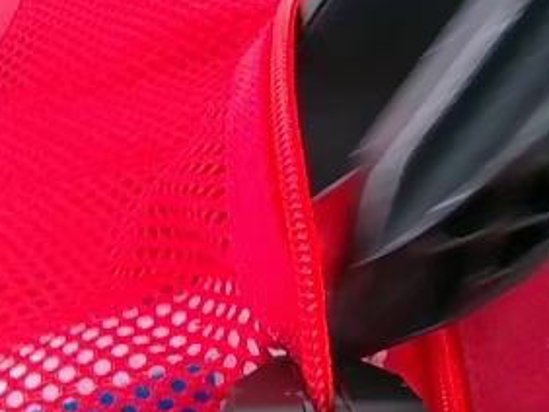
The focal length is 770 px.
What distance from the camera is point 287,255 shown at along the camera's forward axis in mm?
93

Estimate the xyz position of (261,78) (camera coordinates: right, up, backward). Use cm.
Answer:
(-0.2, 1.8, -11.3)

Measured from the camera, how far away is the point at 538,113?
88 millimetres

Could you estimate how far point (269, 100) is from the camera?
10.8 centimetres

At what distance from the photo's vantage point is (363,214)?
9.7 centimetres

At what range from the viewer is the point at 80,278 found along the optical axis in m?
0.135

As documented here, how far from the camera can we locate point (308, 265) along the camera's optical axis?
88mm

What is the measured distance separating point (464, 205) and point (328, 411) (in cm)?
3.0

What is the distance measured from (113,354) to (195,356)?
0.58 inches

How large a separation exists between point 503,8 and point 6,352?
0.090 m

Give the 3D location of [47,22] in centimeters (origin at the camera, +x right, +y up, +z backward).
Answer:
(-6.7, 5.4, -22.9)

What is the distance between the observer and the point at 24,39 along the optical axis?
0.227 meters

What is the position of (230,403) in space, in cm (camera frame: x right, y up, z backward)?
(-0.4, -2.0, -7.3)

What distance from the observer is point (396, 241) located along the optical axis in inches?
3.67

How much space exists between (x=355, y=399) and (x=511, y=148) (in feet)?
0.114

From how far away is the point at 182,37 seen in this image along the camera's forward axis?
0.205 m

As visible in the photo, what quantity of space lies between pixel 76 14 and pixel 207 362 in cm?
15.0

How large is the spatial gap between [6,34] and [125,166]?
0.094m
